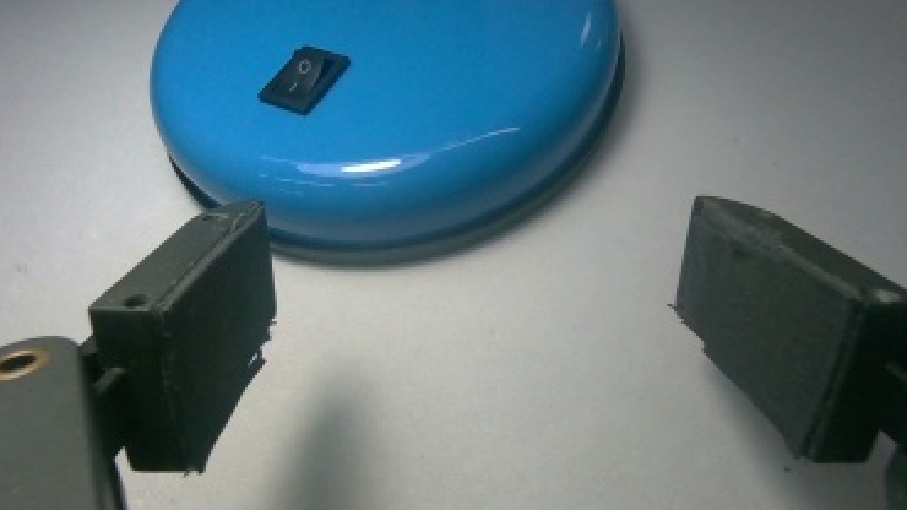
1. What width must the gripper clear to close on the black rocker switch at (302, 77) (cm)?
1.9
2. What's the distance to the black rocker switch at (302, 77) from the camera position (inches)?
5.4
